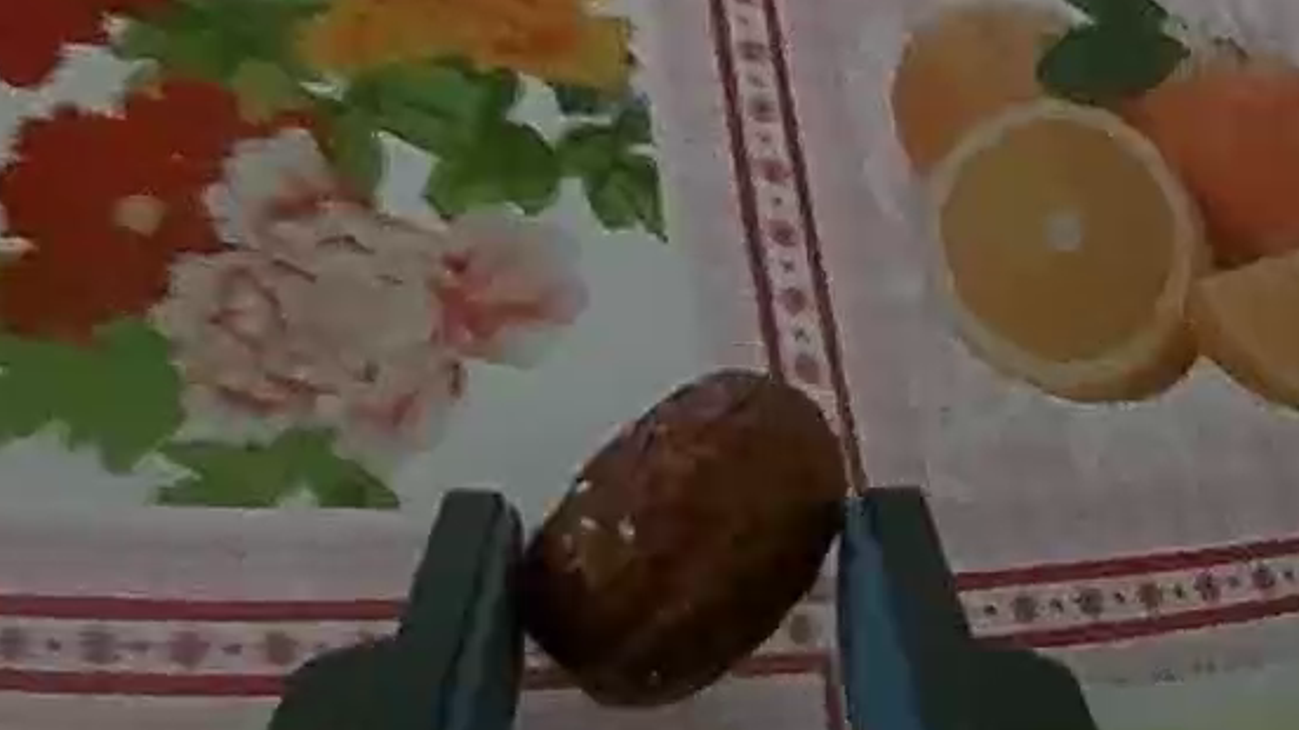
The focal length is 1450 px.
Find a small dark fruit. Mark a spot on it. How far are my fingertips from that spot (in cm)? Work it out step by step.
Where the fingertips would meet: pixel (673, 536), depth ≈ 13.1 cm
Small dark fruit: pixel (688, 540), depth ≈ 11.3 cm
Forward = object depth - fingertip depth = 11.3 - 13.1 = -1.8 cm
Right of the fingertips ≈ 0.1 cm
Down from the fingertips ≈ -0.4 cm
Distance = √(forward² + right² + down²) = √((-1.8)² + 0.1² + (-0.4)²) = 1.8 cm
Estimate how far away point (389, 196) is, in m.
0.170
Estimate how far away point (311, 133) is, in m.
0.172
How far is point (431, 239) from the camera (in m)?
0.169
